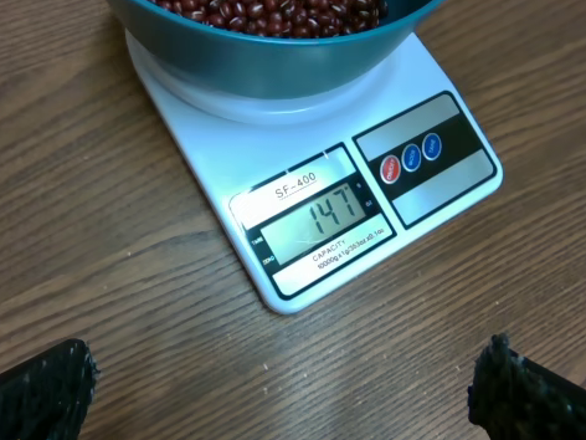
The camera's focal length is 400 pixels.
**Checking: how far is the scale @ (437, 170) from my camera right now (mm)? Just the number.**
217

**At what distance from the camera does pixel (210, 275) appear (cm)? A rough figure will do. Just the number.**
20

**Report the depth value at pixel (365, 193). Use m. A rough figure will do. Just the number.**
0.21

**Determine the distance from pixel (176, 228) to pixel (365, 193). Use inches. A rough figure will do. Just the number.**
4

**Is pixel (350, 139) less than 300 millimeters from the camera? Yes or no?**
yes

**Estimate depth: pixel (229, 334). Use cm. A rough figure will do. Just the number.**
20

